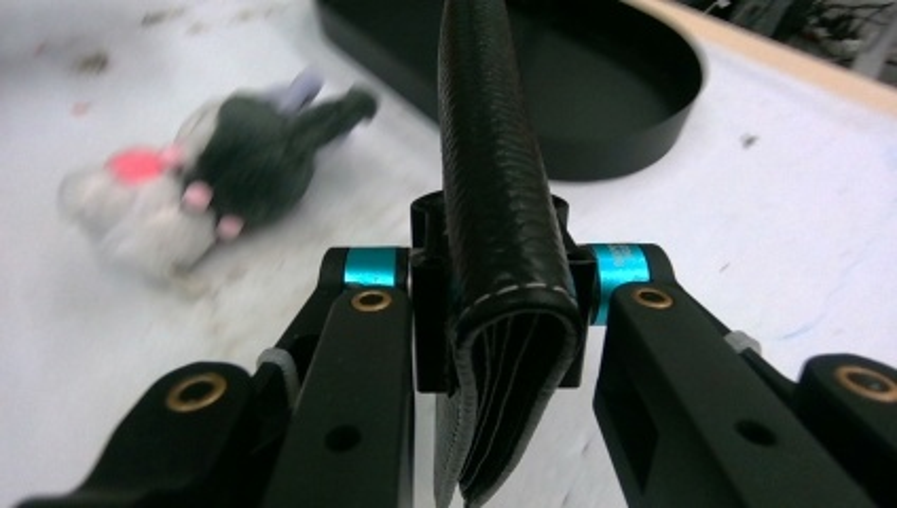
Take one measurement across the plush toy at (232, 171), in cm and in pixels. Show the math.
Real size: about 12.5 cm
Endpoints: (93, 243), (374, 100)
Apparent size = sqrt((374 - 93)^2 + (243 - 100)^2) = 315 px
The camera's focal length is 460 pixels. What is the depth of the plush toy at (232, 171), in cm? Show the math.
Distance from the camera = focal length * real size / apparent size = 460 * 12.5 / 315 = 18.3 cm
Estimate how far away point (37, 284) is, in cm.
20.9
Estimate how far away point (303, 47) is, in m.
0.330
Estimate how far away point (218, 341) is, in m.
0.189
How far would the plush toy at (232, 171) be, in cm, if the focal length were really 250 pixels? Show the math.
Distance from the camera = focal length * real size / apparent size = 250 * 12.5 / 315 = 9.9 cm
